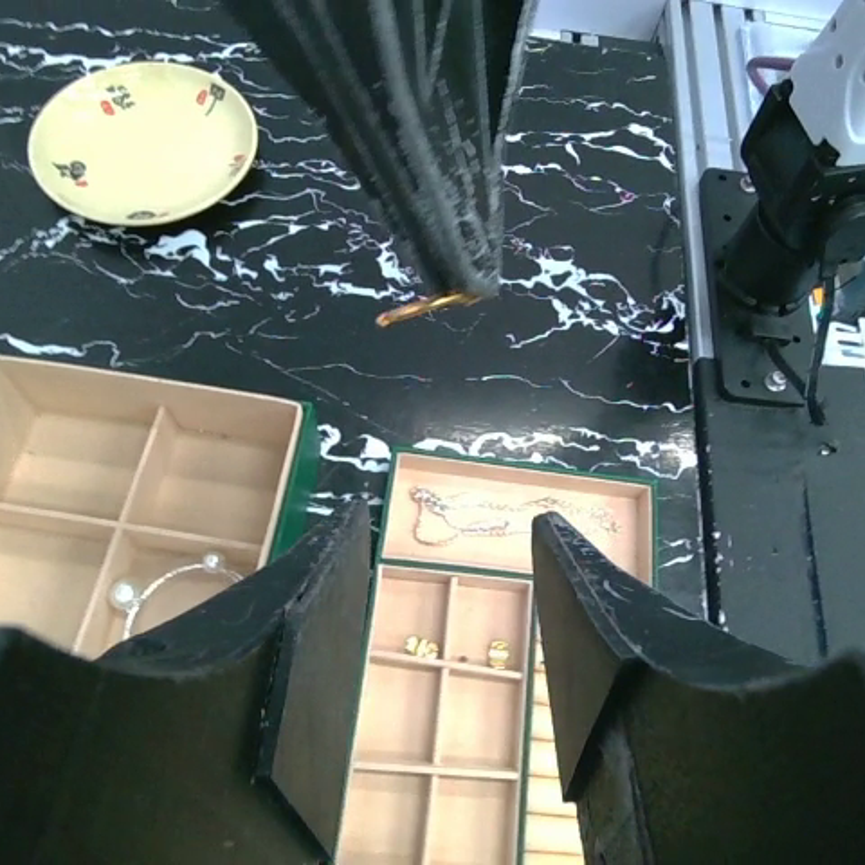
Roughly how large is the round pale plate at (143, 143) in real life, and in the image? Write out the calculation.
Real size ≈ 15.1 cm
Edges: (29, 144), (254, 144)
Size in pixels = 254 - 29 = 225 px
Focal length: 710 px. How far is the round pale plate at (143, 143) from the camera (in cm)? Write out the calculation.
Distance from the camera = focal length × real size / size in pixels = 710 × 15.1 / 225 = 47.6 cm
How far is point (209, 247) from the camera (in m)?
0.47
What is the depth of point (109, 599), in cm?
35.2
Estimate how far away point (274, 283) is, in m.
0.47
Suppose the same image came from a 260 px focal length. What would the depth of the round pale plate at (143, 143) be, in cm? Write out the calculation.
Distance from the camera = focal length × real size / size in pixels = 260 × 15.1 / 225 = 17.4 cm
